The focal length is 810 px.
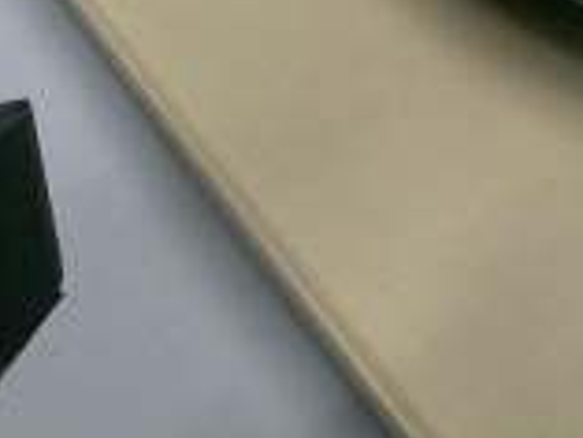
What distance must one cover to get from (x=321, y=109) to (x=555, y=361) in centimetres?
8.3

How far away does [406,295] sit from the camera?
0.174 meters

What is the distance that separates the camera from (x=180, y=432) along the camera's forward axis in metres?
0.160

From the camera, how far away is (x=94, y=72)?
211mm

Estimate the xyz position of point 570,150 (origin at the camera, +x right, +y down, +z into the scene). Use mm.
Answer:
(71, -17, 198)

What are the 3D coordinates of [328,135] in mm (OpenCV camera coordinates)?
(9, -21, 198)

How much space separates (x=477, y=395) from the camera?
162 mm

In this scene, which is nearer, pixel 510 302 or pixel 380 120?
pixel 510 302

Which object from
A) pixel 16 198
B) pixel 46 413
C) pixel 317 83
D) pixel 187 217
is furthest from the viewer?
pixel 317 83

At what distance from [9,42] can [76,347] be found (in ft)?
0.294

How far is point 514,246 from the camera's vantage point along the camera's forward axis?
0.596 ft

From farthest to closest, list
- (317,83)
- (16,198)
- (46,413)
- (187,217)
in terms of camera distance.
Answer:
(317,83) → (187,217) → (46,413) → (16,198)

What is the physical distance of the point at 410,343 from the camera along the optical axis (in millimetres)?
168

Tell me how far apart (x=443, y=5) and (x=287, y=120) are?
63mm

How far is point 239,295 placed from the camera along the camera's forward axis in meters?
0.176

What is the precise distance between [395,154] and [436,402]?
0.206ft

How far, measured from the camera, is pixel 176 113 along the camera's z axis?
0.620ft

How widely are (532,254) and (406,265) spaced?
0.030 metres

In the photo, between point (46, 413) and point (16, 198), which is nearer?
point (16, 198)

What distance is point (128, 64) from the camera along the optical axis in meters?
0.196

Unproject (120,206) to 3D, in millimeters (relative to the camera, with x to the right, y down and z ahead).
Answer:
(-38, -3, 188)

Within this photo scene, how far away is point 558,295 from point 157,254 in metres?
0.088

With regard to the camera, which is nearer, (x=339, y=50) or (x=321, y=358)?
(x=321, y=358)
